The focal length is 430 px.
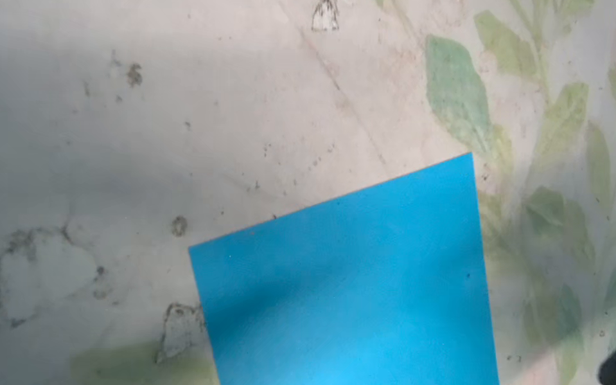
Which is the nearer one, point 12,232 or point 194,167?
point 12,232

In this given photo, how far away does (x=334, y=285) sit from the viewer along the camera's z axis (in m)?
0.139

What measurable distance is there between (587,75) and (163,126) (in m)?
0.221

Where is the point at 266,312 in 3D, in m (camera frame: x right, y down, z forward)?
(-0.012, 0.033, 0.126)

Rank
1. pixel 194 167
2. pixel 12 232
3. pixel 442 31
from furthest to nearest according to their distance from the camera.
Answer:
1. pixel 442 31
2. pixel 194 167
3. pixel 12 232

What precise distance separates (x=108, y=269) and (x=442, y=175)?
11.9 centimetres

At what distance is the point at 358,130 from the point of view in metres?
0.141

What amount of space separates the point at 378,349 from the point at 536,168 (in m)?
0.116

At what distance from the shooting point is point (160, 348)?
0.110m

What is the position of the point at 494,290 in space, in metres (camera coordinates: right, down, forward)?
(0.083, 0.041, 0.187)

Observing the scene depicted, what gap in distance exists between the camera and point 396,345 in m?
0.156

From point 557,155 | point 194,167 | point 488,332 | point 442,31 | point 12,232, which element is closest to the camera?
point 12,232

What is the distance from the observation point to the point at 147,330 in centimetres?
10.8

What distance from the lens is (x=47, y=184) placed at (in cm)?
9.6

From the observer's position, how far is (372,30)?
0.142 meters

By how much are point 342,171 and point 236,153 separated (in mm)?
36

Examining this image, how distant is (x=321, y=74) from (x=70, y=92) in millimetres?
68

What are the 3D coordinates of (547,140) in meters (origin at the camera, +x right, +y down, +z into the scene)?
(0.117, -0.023, 0.205)

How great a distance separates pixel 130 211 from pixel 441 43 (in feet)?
0.401

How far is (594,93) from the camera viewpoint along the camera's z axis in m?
0.229

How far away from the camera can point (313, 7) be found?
0.425 feet

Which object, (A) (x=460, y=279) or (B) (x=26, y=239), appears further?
(A) (x=460, y=279)
